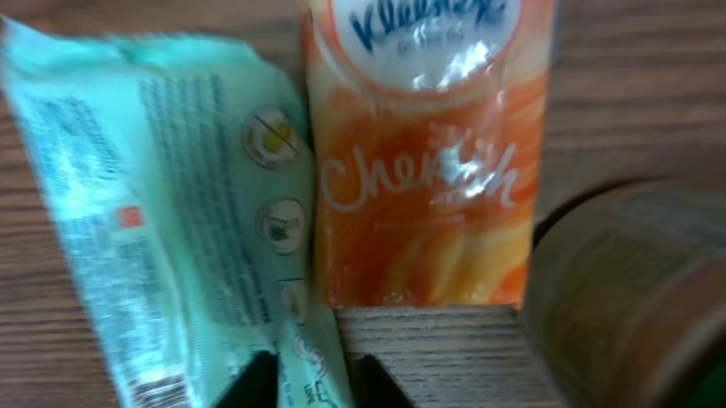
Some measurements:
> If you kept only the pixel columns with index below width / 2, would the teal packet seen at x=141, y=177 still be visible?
yes
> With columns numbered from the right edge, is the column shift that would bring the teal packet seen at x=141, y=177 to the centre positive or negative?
negative
